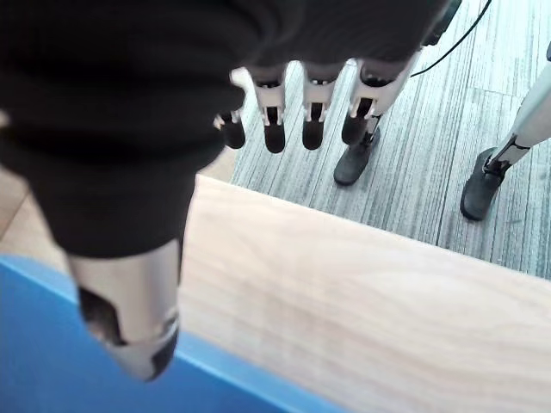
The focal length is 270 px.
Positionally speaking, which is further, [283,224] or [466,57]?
[466,57]

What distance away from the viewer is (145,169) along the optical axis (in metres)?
0.056

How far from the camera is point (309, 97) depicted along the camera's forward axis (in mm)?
156

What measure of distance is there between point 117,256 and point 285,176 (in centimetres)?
93.0

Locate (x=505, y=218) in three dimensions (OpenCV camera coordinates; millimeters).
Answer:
(726, -6, 813)

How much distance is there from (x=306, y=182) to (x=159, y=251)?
2.992 feet

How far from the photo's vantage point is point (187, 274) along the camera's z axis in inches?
9.08

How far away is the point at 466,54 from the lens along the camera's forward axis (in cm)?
101.3

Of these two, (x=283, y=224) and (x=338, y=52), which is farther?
(x=283, y=224)

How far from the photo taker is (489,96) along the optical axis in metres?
0.950

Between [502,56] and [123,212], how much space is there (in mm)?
1438

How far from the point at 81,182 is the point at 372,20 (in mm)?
81

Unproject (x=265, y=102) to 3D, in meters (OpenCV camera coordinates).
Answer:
(0.002, -0.067, 0.156)

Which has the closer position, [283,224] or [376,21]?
[376,21]

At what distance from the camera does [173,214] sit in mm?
67

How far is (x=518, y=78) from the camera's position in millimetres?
957

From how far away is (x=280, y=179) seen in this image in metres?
0.974

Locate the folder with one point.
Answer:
[40,345]
